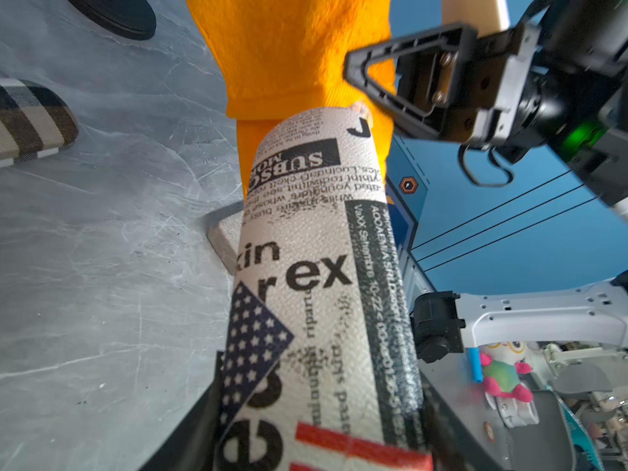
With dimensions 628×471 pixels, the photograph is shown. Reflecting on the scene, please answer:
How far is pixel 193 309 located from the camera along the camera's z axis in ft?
0.95

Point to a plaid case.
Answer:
(7,122)

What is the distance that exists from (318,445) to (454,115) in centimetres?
20.4

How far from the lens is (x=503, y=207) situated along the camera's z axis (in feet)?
2.09

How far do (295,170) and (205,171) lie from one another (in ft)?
1.01

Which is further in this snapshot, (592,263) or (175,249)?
(592,263)

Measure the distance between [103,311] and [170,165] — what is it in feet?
0.59

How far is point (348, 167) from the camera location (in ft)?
0.36

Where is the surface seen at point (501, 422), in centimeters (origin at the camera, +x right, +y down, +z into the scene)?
(53.6, 49.7, 74.0)

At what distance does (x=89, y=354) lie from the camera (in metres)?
0.22

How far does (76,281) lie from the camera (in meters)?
0.23

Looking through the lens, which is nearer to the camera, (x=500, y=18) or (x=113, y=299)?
(x=500, y=18)

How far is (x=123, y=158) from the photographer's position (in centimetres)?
30.6

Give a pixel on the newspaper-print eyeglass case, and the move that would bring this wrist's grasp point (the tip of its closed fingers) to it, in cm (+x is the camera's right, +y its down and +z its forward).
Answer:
[320, 265], offset (-0.1, -4.0, -0.8)

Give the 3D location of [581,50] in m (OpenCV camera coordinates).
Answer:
(0.197, -0.128, 0.185)

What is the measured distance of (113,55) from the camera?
35.2 centimetres

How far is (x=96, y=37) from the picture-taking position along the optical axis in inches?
13.67

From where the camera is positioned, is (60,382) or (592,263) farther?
(592,263)

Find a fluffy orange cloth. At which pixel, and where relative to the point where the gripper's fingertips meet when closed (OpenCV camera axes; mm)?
[300, 53], offset (-11, -150, 59)

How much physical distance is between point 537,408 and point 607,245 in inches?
19.36
